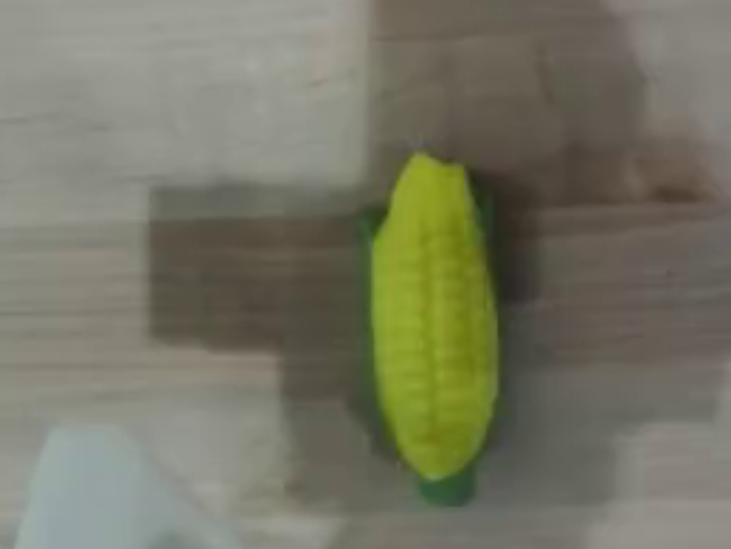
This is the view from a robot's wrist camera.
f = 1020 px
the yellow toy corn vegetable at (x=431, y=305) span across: 3 cm.
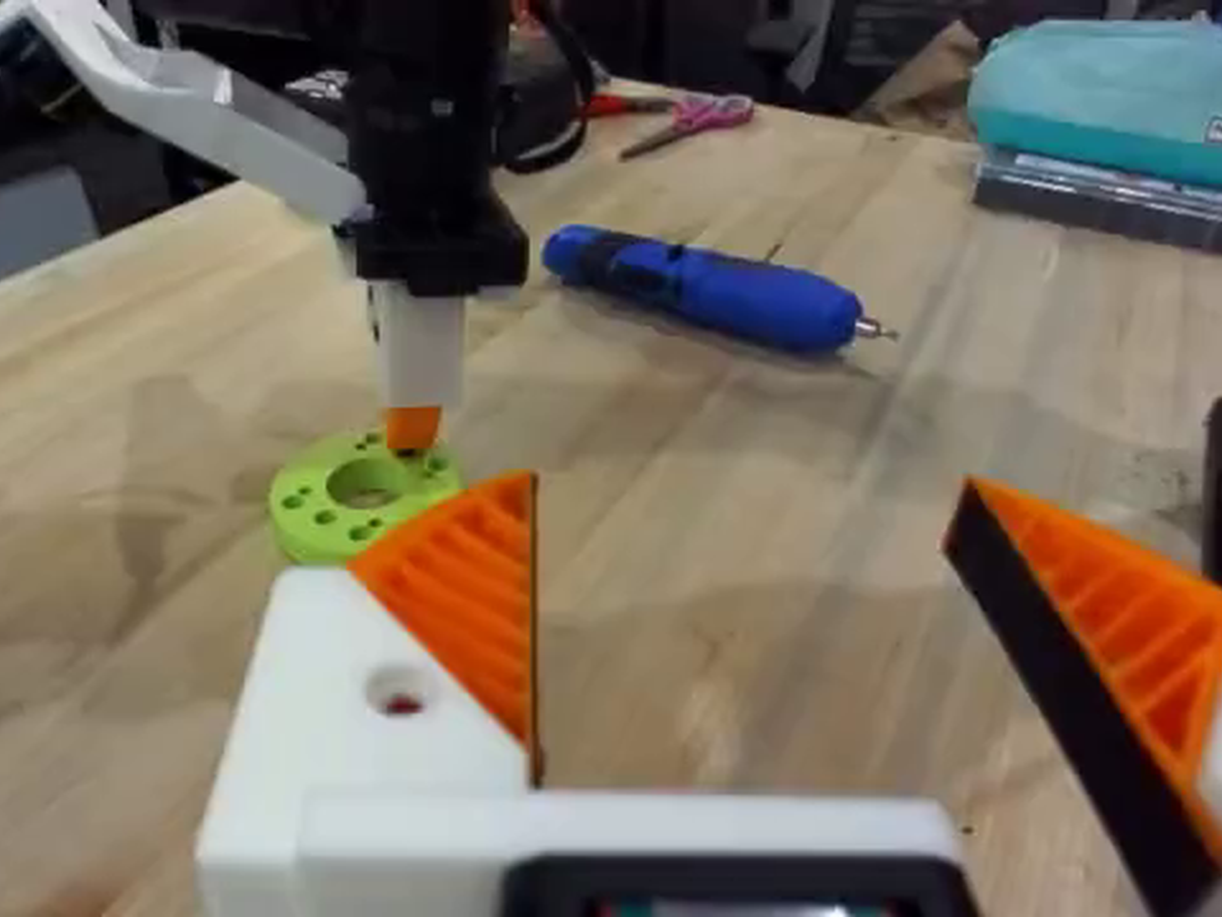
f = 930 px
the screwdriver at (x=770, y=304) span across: 4 cm.
